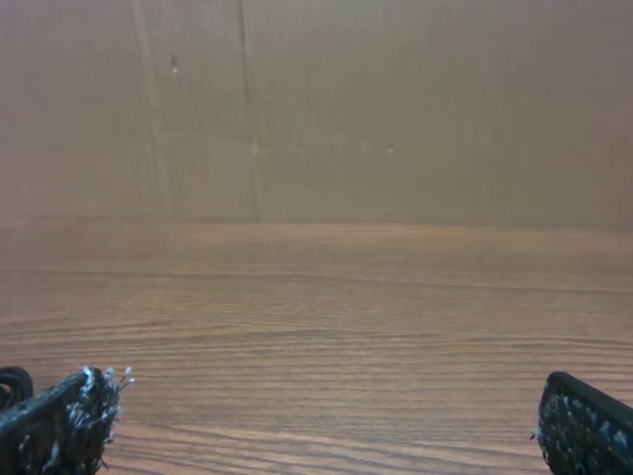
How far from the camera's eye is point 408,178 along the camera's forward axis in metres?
0.605

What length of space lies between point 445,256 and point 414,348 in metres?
0.188

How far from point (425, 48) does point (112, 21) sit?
0.410m

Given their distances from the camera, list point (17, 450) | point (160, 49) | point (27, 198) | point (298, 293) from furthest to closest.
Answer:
point (27, 198)
point (160, 49)
point (298, 293)
point (17, 450)

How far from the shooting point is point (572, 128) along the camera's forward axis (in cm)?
54.8

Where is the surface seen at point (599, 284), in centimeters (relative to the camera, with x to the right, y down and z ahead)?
(31.5, 5.2, 46.0)

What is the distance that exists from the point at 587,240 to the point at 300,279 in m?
0.391

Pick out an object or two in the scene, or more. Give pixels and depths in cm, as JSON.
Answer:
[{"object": "brown cardboard wall", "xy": [443, 106], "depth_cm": 55.8}, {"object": "wood-grain tabletop", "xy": [351, 290], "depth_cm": 47.0}]

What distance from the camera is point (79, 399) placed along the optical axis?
8.6 centimetres

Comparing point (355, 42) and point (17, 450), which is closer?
point (17, 450)

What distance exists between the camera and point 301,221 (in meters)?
0.651

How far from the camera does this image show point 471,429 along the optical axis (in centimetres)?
30.0

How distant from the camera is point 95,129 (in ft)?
2.076

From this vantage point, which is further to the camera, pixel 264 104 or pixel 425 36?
pixel 264 104

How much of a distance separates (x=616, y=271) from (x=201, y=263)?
500 millimetres

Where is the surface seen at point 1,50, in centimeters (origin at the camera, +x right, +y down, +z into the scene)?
(-43.4, -25.8, 60.3)

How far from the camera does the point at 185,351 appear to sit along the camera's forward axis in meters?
0.391

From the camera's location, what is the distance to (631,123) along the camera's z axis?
53.7cm
